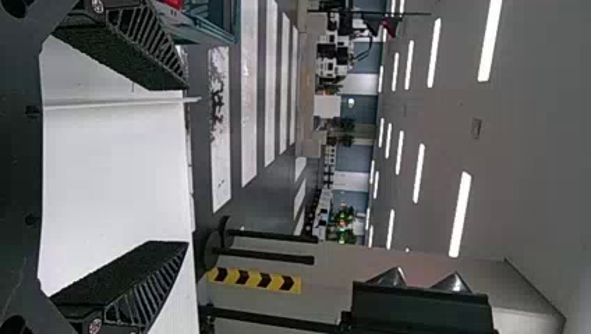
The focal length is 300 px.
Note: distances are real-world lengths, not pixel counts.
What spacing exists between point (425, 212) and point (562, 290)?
11.417 ft

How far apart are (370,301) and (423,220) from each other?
4518 millimetres

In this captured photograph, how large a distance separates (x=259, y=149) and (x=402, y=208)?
16.337 feet

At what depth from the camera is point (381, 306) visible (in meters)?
1.630

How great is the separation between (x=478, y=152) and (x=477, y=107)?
0.581m

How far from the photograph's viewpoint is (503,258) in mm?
2925

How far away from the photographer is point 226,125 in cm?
271.6

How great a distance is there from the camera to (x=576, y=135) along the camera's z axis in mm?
2149

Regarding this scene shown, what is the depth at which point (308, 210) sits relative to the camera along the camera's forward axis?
10339 mm

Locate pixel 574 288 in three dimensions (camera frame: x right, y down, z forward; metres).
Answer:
(1.912, 0.847, 2.057)

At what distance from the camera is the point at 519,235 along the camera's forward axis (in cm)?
270.7

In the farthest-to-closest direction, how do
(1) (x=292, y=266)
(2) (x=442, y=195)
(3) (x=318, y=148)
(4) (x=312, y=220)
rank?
(4) (x=312, y=220)
(3) (x=318, y=148)
(2) (x=442, y=195)
(1) (x=292, y=266)

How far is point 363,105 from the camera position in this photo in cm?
1291.4

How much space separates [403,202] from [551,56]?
534.9 cm

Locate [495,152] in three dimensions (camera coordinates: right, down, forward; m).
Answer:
(2.159, -0.143, 3.242)

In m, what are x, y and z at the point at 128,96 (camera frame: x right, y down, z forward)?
(-0.241, -0.100, 0.435)

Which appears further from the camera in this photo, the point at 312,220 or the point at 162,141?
the point at 312,220

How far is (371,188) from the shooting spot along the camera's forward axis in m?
13.047

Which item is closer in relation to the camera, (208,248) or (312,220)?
(208,248)

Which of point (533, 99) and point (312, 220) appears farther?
point (312, 220)

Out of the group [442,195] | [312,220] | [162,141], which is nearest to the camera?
[162,141]

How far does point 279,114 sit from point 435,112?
9.389ft

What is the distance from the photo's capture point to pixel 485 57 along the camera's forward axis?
3.583 m
